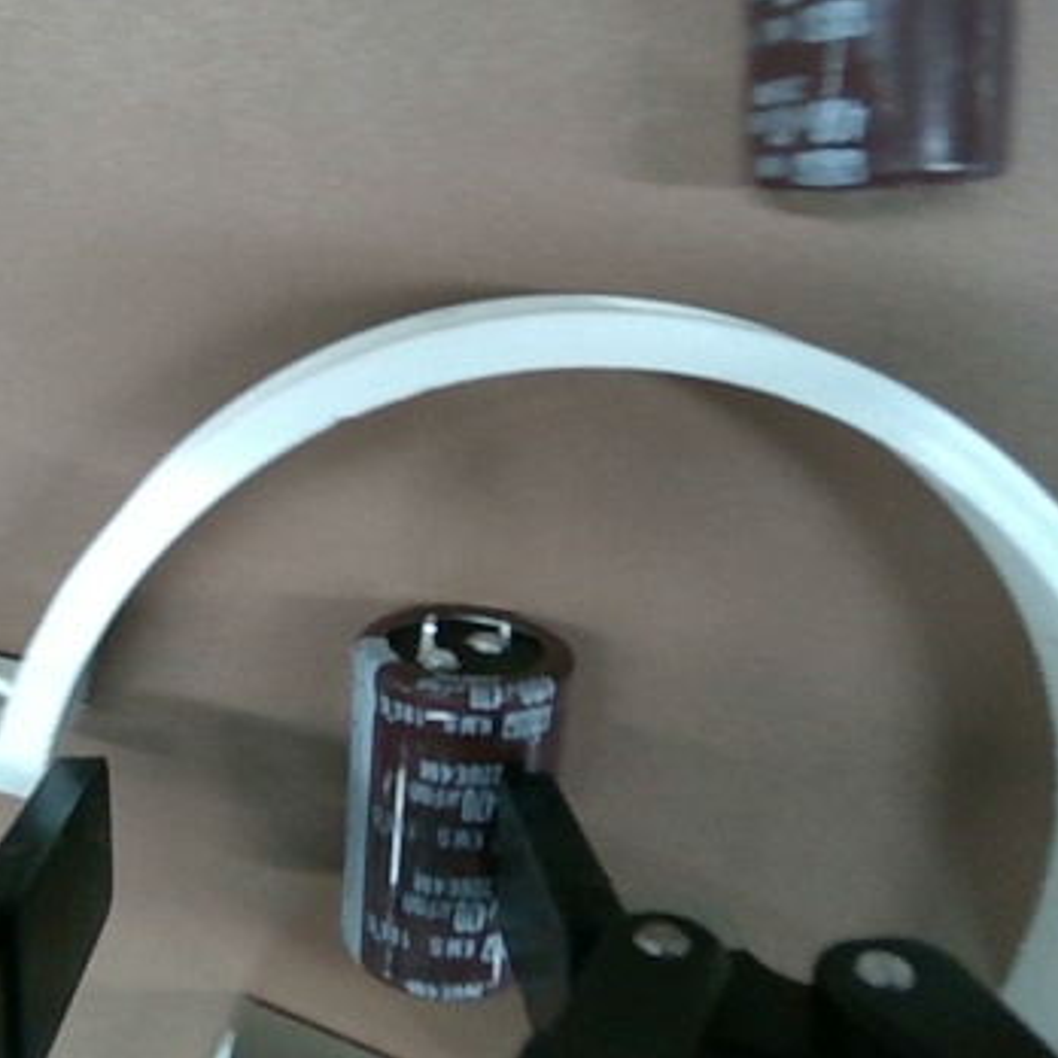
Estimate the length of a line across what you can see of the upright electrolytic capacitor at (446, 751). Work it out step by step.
Actual size ≈ 5.2 cm
Edges: (407, 989), (471, 605)
Apparent size = √((471 - 407)² + (989 - 605)²) = 389 px
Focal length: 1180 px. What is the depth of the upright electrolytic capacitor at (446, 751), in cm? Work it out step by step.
Distance from the camera = focal length · actual size / apparent size = 1180 · 5.2 / 389 = 15.8 cm
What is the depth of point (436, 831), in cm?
15.3
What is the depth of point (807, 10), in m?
0.135
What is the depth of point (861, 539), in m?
0.170
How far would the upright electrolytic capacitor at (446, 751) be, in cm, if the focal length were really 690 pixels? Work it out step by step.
Distance from the camera = focal length · actual size / apparent size = 690 · 5.2 / 389 = 9.2 cm
